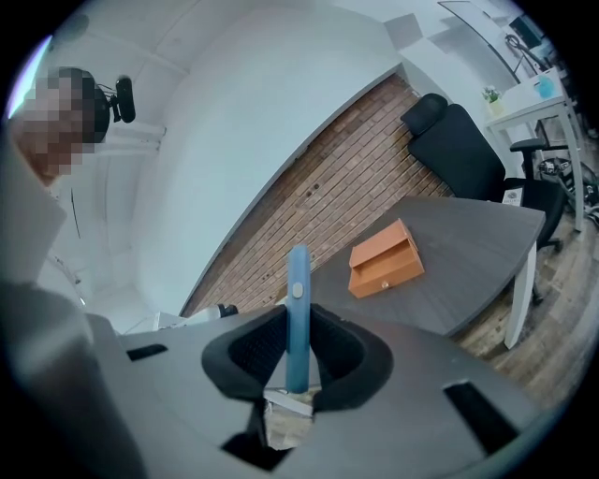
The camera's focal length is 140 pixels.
The depth of the point at column 226, row 262 is 129 centimeters.
From the camera, the point at column 417, row 284 is more distant than the slim blue strip at pixel column 297, row 310 by 20 centimeters.
The depth of the point at column 235, row 236 is 117 centimeters.
